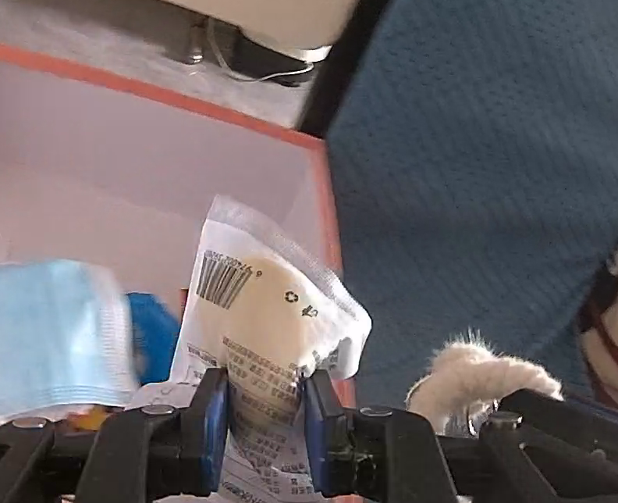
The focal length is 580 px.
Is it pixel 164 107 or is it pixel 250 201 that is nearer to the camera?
pixel 164 107

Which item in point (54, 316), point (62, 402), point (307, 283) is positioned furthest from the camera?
point (54, 316)

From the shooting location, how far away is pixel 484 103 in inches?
18.74

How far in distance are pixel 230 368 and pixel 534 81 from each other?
42.1 centimetres

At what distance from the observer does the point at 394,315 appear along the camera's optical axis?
539 millimetres

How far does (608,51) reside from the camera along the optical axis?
456 millimetres

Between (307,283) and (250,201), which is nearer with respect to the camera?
(307,283)

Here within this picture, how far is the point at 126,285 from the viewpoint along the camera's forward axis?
44.6cm

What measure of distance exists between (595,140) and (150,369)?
1.456 ft

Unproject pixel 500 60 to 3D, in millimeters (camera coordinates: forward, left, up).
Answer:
(455, -161, 158)

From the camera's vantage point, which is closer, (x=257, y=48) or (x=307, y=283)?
(x=307, y=283)

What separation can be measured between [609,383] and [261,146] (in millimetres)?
440

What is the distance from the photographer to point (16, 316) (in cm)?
30.4

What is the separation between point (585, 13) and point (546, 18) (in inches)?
1.62

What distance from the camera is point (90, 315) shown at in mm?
316

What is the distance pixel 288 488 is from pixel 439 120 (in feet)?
1.282

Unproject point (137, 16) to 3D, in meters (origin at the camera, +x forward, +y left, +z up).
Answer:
(1.779, 0.557, 0.779)

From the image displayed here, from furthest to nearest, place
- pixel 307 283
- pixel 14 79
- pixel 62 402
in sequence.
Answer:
1. pixel 14 79
2. pixel 62 402
3. pixel 307 283

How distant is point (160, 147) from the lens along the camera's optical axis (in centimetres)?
48.2

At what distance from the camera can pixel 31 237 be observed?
1.433ft

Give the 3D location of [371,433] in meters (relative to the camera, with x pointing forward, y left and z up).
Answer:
(0.105, -0.012, -0.033)

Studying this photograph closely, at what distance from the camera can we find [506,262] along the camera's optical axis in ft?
1.885

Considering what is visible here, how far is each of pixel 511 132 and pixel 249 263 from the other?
15.81 inches
